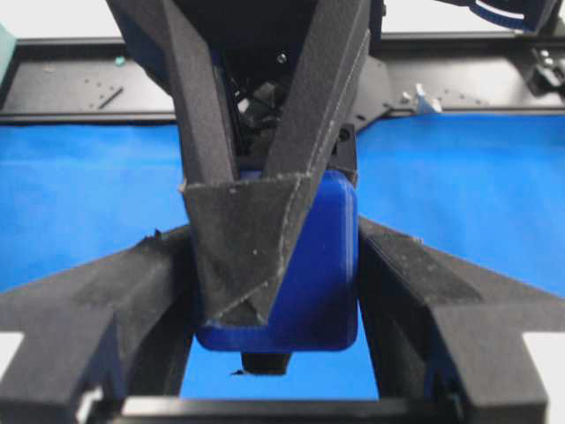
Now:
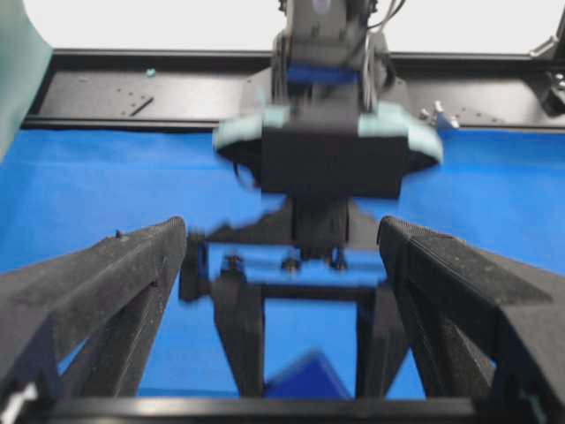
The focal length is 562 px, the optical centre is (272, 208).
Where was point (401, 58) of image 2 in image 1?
[381, 39]
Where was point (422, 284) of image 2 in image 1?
on the gripper
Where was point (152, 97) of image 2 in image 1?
[121, 88]
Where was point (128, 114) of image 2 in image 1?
[96, 107]
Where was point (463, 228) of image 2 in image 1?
[447, 218]
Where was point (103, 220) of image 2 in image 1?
[72, 222]
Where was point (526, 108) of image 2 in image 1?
[511, 88]
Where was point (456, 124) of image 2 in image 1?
[439, 108]
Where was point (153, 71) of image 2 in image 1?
[122, 60]
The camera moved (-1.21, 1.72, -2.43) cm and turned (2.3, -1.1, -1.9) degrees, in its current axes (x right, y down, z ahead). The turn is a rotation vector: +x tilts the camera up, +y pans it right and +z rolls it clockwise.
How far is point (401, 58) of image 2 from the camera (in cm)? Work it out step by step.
Same point in image 1: (381, 39)
Lens distortion: small
With the camera's turn undone = (381, 39) rotated by (-2.3, 1.1, 1.9) degrees = (396, 67)
Disparity in y = 67 - 58 = 9 px, too small to triangulate
Estimated depth ≈ 74.4 cm
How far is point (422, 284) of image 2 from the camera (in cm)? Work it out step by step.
Same point in image 1: it moves with the camera, so can't triangulate
Estimated depth ≈ 12.7 cm
